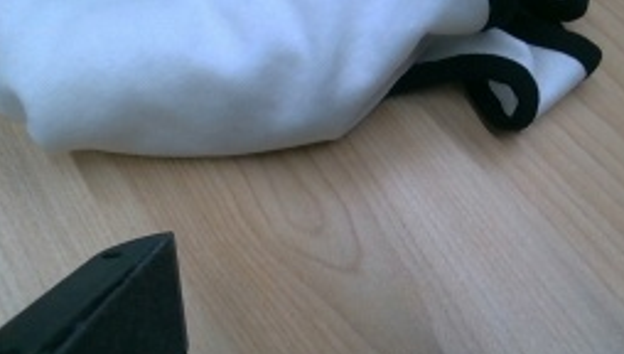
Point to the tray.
This photo doesn't show any tray.
What's the z-distance of the garment located at [229, 28] from the camera? Reply in plain English.
The distance between the lens and the garment located at [229, 28] is 131 mm.
Depth reading at the surface at [313, 15]? Reply in plain English.
Measured from the camera, the surface at [313, 15] is 132 mm away.
